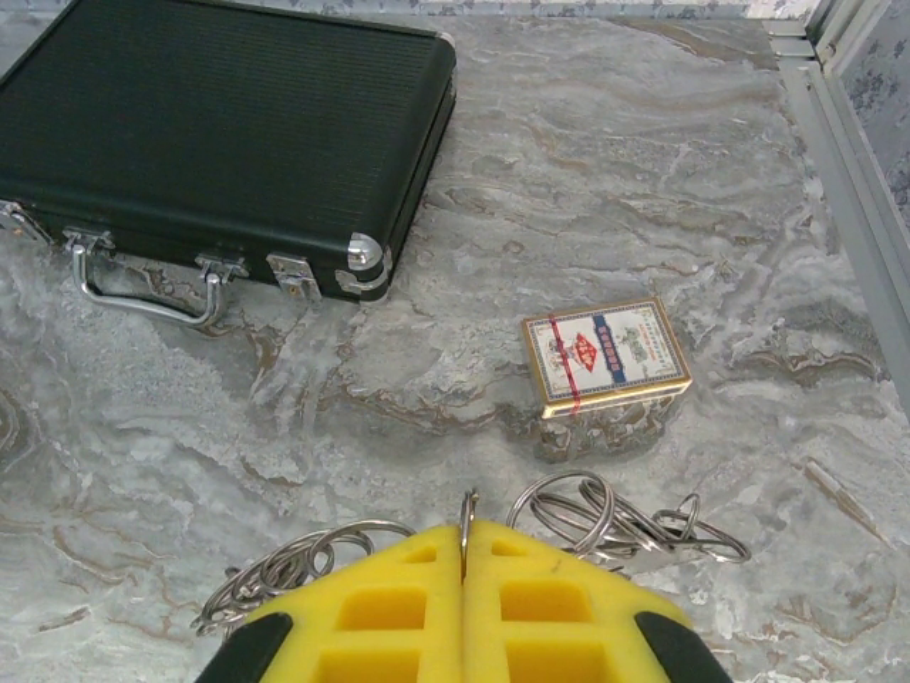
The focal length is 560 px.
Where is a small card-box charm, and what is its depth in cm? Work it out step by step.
Pixel: (602, 356)
Opposite edges: (532, 369), (678, 342)
Size in pixels = √((678 − 532)² + (369 − 342)²) = 148 px
Actual size ≈ 9.0 cm
Depth = focal length × actual size / size in pixels = 560 × 9.0 / 148 = 34.1 cm
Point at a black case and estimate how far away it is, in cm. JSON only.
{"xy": [260, 138], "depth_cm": 34.7}
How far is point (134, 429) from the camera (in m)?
0.33
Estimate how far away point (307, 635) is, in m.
0.06
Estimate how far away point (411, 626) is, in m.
0.07
